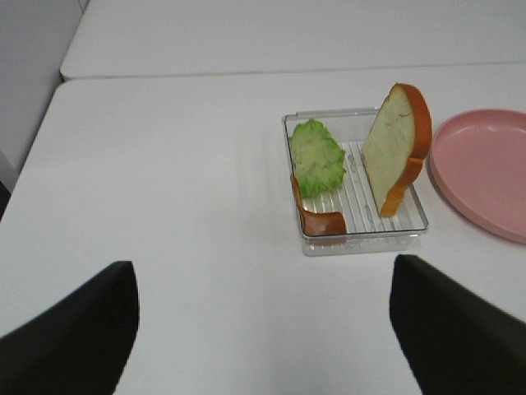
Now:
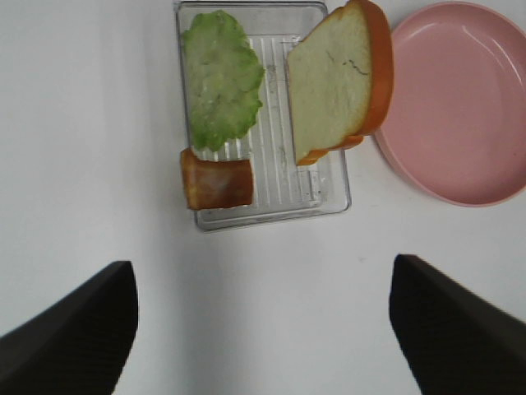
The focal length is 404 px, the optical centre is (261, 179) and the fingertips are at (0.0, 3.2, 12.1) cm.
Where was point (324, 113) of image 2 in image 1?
[390, 159]
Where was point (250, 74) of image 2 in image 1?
[335, 153]
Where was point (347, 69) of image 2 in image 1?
[399, 121]
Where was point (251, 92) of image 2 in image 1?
[337, 163]
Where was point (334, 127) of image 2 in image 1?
[399, 161]
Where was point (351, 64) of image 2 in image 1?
[400, 116]
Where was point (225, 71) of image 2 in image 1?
[317, 149]
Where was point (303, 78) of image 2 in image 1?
[374, 153]
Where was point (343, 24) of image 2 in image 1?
[391, 100]
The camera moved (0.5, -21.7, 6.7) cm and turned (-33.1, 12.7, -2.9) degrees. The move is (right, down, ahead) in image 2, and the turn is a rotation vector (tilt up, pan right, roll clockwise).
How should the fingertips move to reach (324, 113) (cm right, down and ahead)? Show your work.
In image 1: (390, 159)
Lens distortion: small
With the camera's turn undone = (390, 159) rotated by (33.1, -12.7, 2.9) degrees = (319, -100)
Parallax in y = -100 − 113 = -213 px
Pixels from centre = -100 − 179 = -279 px
Depth = (focal length × move down − pixels from centre × move ahead) / parallax = (404 × (-21.7) − (-279) × 6.7) / (-213) = (-8766.8 − (-1869.3)) / (-213) = -6897.5 / (-213) = 32.4 cm
Right of the camera = (x − centre x) × depth / focal length = (324 − 261) × 32.4 / 404 = 5.1 cm
Down from the camera = (y − centre y) × depth / focal length = (113 − 179) × 32.4 / 404 = -5.3 cm
From the fingertips = (right, down, depth) − fingertips = (5.1, -5.3, 32.4) − (0.0, 3.2, 12.1) = (5.1, -8.5, 20.3) cm
Between the fingers? no
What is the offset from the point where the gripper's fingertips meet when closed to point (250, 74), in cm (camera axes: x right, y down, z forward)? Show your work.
In image 1: (335, 153)
Lens distortion: small
With the camera's turn undone = (335, 153) rotated by (33.1, -12.7, 2.9) degrees = (257, -118)
Parallax in y = -118 − 74 = -192 px
Pixels from centre = -118 − 179 = -297 px
Depth = (focal length × move down − pixels from centre × move ahead) / parallax = (404 × (-21.7) − (-297) × 6.7) / (-192) = (-8766.8 − (-1989.9)) / (-192) = -6776.9 / (-192) = 35.3 cm
Right of the camera = (x − centre x) × depth / focal length = (250 − 261) × 35.3 / 404 = -1.0 cm
Down from the camera = (y − centre y) × depth / focal length = (74 − 179) × 35.3 / 404 = -9.2 cm
From the fingertips = (right, down, depth) − fingertips = (-1.0, -9.2, 35.3) − (0.0, 3.2, 12.1) = (-1.0, -12.4, 23.2) cm
Between the fingers? no
